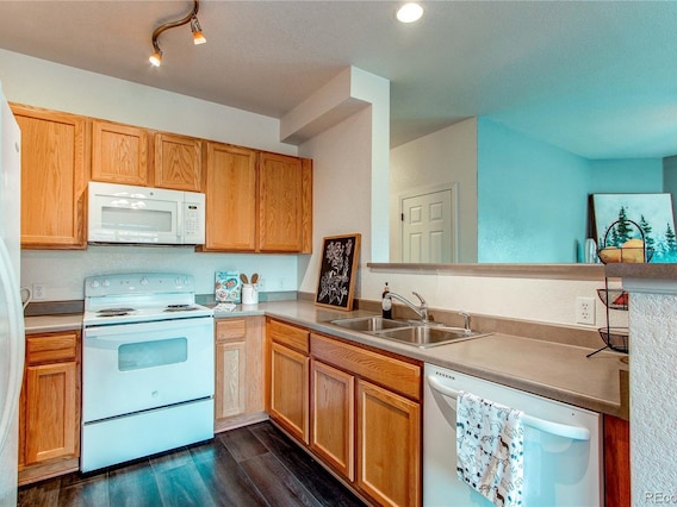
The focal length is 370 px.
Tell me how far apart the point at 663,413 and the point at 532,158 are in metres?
3.86

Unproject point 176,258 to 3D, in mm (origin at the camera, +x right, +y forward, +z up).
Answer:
(-1320, 3046, -44)

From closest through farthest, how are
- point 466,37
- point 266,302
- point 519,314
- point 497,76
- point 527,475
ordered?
1. point 527,475
2. point 519,314
3. point 466,37
4. point 497,76
5. point 266,302

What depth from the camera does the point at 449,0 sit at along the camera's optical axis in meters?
1.97

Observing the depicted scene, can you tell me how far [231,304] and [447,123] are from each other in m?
2.71

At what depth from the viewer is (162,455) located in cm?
235

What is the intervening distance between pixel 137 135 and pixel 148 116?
1.51 ft

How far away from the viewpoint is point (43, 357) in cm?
206

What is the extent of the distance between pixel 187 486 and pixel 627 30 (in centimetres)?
367

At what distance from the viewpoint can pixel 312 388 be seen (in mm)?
2258

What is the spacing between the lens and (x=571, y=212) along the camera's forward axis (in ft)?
15.2

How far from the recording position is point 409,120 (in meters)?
3.68

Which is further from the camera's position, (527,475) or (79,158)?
(79,158)

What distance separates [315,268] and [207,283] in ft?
3.09

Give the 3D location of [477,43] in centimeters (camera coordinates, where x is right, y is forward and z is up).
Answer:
(89, 237, 134)

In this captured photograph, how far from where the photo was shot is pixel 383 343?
1732mm

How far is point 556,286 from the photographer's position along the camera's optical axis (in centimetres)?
172

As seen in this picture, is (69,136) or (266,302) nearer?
(69,136)

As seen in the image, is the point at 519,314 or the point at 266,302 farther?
the point at 266,302

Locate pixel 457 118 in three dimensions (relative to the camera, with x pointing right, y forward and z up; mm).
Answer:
(1159, 3625, 1321)

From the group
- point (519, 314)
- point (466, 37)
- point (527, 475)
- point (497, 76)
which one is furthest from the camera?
point (497, 76)

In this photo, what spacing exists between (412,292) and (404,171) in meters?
2.33

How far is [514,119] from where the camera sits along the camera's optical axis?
3654mm
